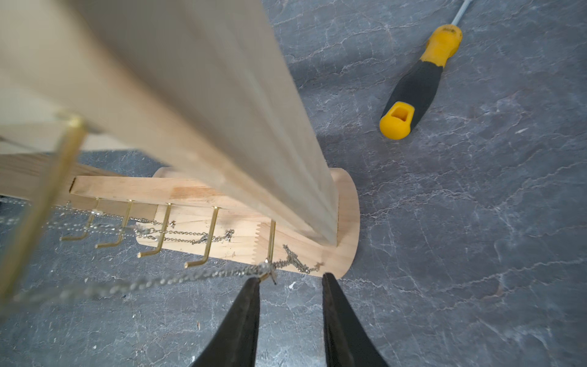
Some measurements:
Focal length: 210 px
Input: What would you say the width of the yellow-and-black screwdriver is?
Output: 0.028 metres.
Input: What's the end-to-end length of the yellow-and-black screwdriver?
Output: 0.115 metres.
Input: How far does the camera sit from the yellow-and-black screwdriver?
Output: 0.175 metres.
